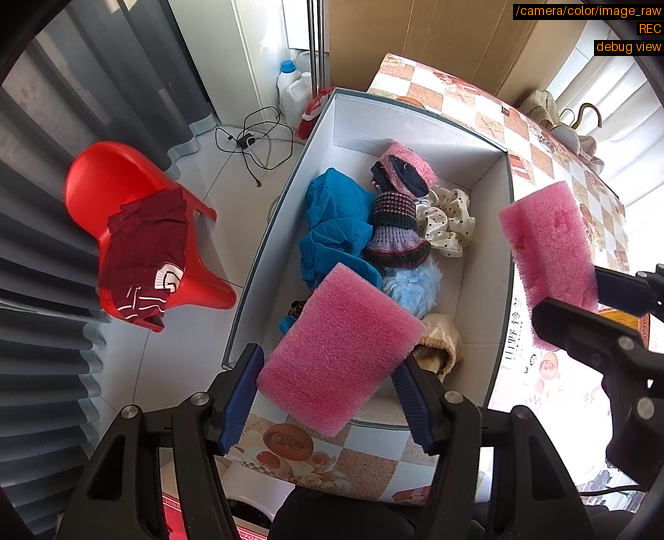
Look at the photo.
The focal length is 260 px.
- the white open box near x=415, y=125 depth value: 23.1cm
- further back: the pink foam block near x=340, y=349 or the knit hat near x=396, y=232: the knit hat
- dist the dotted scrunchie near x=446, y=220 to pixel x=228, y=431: 26.6cm
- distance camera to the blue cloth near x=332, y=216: 23.3cm
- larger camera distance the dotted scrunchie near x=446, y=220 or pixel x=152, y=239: pixel x=152, y=239
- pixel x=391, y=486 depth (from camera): 21.2cm
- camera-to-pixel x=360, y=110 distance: 23.4cm
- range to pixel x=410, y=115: 22.0cm
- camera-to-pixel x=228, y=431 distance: 6.8cm
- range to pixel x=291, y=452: 22.4cm
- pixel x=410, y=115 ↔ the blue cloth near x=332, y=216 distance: 14.6cm
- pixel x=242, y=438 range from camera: 22.7cm
